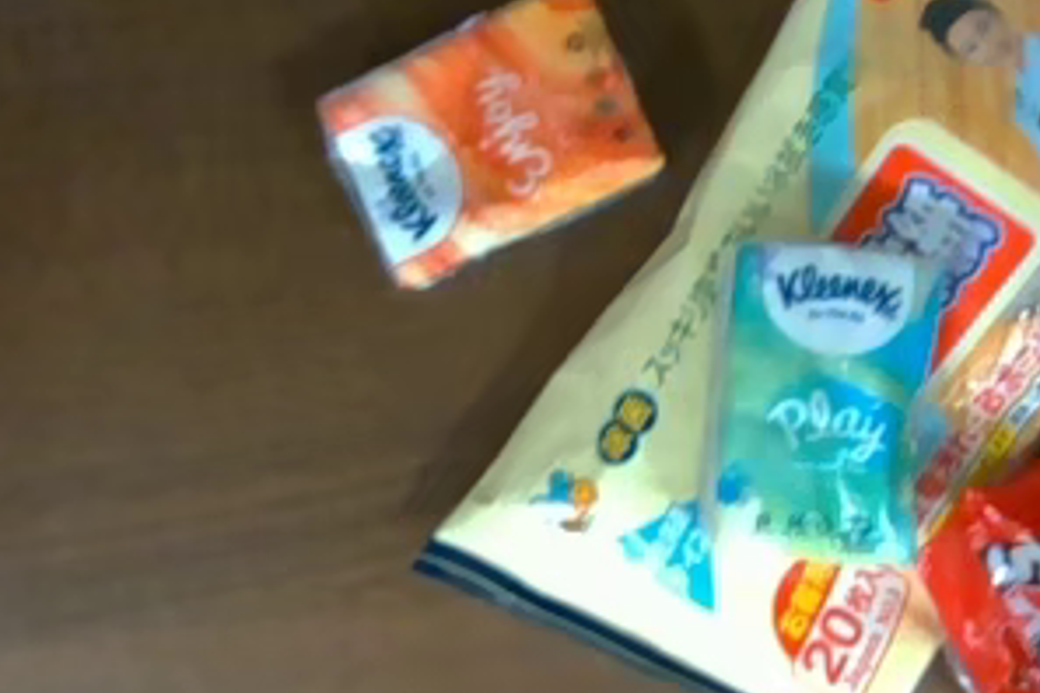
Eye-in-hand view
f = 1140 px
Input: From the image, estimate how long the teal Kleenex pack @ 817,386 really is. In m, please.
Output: 0.071
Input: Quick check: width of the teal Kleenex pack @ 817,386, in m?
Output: 0.047
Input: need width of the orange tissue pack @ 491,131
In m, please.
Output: 0.075
